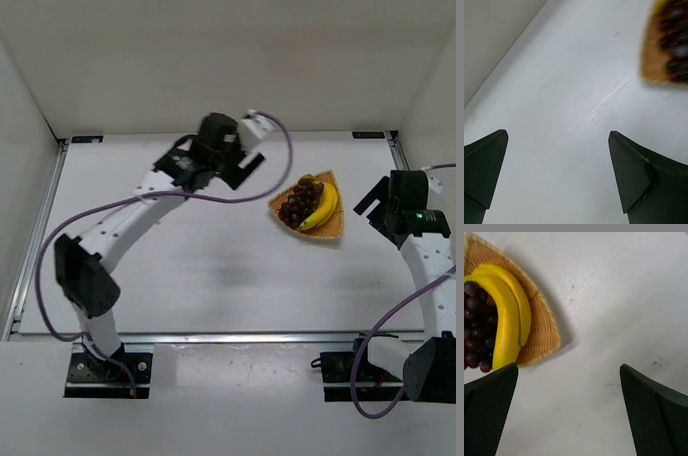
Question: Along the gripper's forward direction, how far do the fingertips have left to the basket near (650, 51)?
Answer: Approx. 23.1 cm.

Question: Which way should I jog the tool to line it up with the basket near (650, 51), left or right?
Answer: Right.

